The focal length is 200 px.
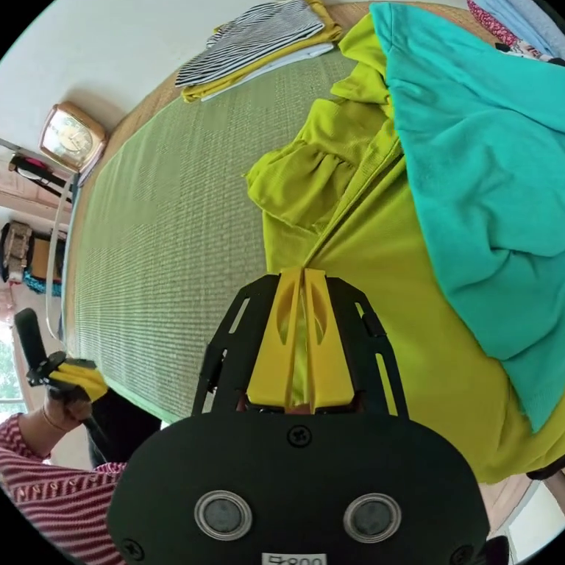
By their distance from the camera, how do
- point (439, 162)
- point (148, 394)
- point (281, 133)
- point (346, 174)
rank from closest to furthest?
point (439, 162)
point (346, 174)
point (281, 133)
point (148, 394)

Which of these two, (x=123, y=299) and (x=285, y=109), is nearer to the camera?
(x=285, y=109)

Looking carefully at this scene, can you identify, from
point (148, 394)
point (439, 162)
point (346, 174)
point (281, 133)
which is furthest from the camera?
point (148, 394)

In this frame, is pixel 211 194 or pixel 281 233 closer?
pixel 281 233

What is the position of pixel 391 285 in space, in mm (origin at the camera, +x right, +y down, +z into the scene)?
(95, 3, 162)

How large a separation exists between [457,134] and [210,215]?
300 millimetres

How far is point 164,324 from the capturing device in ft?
0.965

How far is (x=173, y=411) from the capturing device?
277 mm

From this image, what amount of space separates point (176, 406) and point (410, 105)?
0.501 meters

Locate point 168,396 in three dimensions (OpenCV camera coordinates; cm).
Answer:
(-19.2, 18.8, 28.4)

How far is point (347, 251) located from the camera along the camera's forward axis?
0.583 feet

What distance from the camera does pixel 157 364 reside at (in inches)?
11.75

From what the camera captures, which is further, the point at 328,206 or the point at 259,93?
the point at 259,93

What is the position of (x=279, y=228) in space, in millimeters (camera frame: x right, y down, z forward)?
(-3, -54, 203)

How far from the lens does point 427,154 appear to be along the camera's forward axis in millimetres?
120

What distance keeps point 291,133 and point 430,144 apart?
17.6cm

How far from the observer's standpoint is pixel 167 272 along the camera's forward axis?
300 millimetres

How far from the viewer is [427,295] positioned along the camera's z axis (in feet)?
0.488

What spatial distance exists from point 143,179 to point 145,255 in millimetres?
198

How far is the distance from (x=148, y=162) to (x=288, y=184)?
0.420 meters

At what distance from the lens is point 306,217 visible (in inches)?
7.43

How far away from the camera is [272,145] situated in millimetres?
239

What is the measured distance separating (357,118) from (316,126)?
6.1 cm
